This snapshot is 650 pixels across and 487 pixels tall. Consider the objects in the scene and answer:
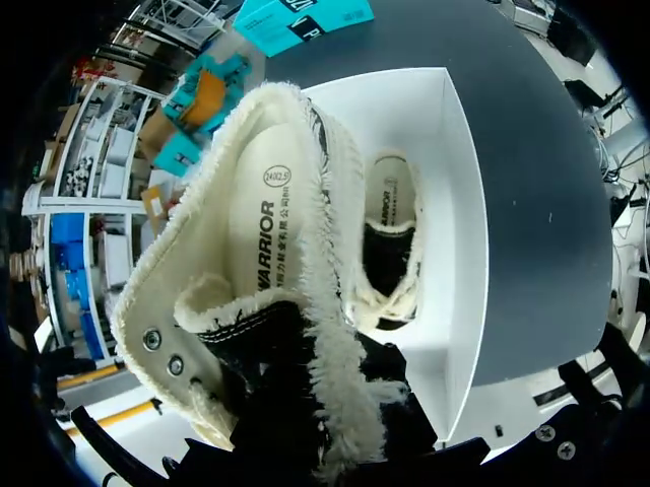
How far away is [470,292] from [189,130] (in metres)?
1.907

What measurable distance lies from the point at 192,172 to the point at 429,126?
1.651m

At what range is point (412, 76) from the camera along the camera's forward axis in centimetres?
14.6

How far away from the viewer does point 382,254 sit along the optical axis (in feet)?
0.744

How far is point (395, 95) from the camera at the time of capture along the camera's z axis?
7.23 inches

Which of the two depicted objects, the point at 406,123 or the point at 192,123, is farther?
the point at 192,123

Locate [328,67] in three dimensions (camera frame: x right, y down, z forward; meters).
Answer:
(-0.006, -0.366, 0.315)

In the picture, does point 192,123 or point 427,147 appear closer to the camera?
point 427,147

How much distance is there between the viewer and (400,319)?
0.224 meters

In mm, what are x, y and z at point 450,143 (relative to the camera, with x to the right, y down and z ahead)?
(143, -128, 207)

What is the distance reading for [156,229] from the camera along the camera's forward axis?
1.240 metres

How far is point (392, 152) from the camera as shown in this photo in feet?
0.827

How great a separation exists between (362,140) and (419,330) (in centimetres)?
29.6

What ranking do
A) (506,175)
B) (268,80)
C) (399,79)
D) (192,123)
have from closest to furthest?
1. (399,79)
2. (506,175)
3. (268,80)
4. (192,123)

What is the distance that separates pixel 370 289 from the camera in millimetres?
231

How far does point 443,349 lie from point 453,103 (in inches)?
12.32

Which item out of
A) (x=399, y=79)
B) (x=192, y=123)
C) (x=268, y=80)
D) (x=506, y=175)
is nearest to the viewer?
(x=399, y=79)

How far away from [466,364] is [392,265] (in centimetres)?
13.5

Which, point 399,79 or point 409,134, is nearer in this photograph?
point 399,79

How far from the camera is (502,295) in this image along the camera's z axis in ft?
0.760

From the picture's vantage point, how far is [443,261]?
26.4cm

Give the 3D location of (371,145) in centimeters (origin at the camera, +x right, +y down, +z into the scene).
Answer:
(5.9, -15.7, 29.2)

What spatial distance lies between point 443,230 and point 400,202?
7.3 cm
